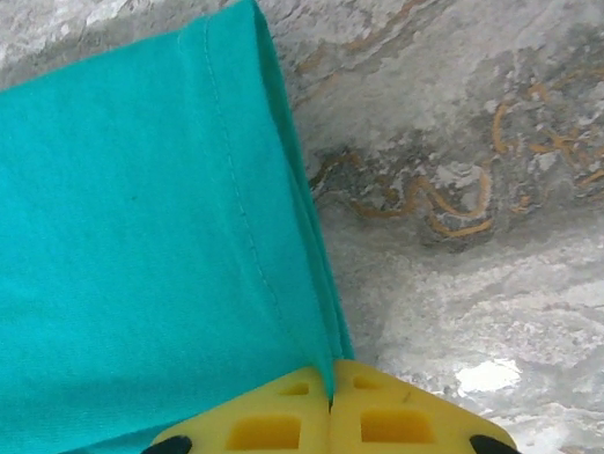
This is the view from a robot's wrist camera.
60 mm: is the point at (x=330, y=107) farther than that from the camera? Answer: Yes.
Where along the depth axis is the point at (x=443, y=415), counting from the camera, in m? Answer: 0.068 m.
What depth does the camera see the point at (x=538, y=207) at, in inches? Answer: 4.6 in.
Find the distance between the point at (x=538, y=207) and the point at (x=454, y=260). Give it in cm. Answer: 2.6 cm.
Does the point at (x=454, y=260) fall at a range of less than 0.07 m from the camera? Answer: No.
